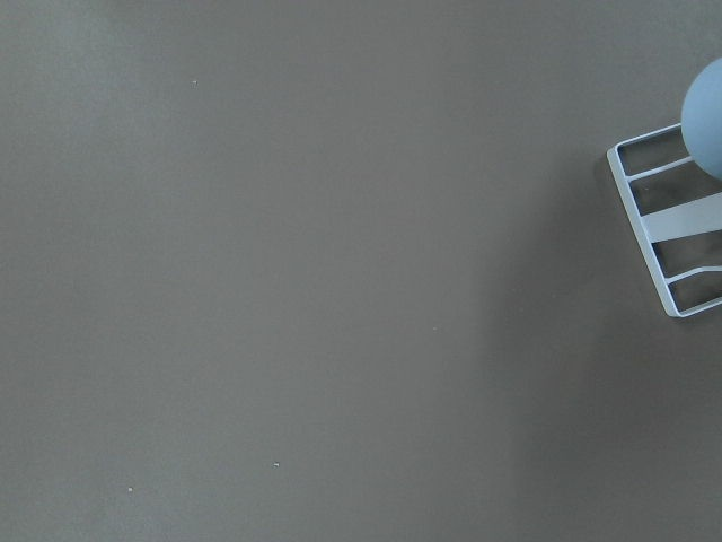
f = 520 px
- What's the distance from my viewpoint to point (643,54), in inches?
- 15.4 in
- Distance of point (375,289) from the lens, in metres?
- 0.387 m
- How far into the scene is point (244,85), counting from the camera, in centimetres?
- 39.8 cm
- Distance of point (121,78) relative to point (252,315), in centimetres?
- 20.8 cm
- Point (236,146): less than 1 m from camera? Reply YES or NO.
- YES
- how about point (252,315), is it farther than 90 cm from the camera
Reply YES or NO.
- NO
